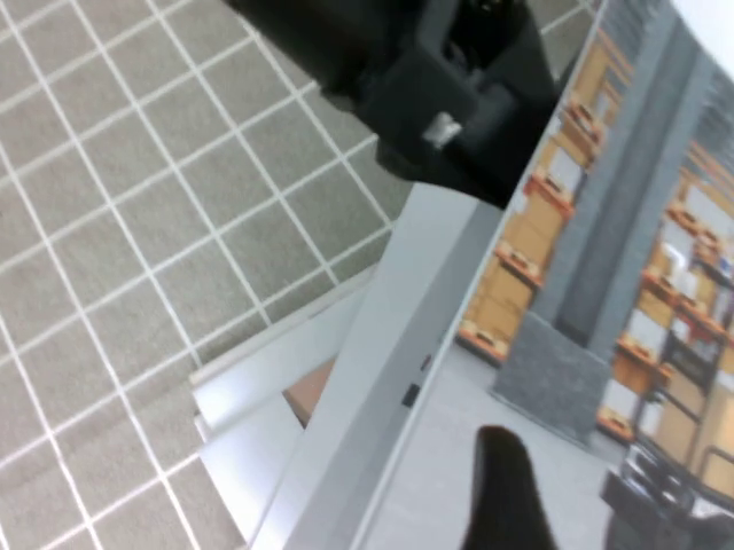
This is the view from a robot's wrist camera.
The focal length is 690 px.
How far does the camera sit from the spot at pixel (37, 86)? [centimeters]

42

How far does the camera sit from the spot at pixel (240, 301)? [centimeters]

36

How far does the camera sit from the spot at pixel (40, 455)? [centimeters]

34

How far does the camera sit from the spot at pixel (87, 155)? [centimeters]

40

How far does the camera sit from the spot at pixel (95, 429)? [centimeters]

34

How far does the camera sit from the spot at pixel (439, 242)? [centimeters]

31

